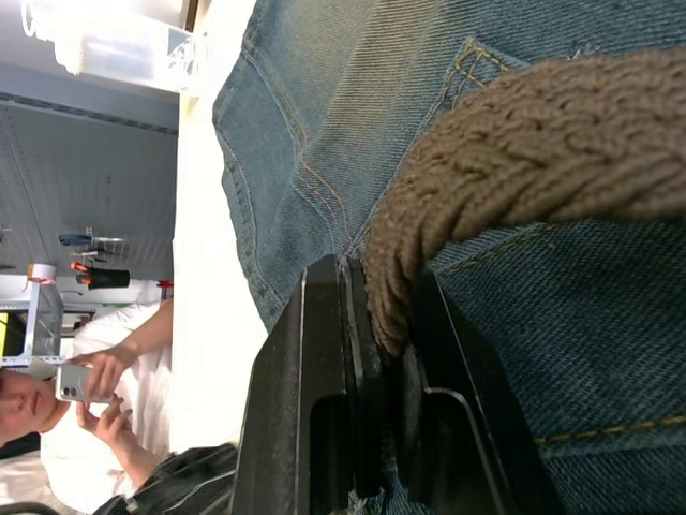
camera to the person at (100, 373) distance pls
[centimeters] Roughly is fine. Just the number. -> 83
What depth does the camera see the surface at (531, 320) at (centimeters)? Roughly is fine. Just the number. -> 9
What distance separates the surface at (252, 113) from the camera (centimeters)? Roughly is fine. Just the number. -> 27
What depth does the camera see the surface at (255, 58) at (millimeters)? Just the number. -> 278
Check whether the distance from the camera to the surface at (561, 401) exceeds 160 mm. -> no
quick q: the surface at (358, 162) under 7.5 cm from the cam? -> no
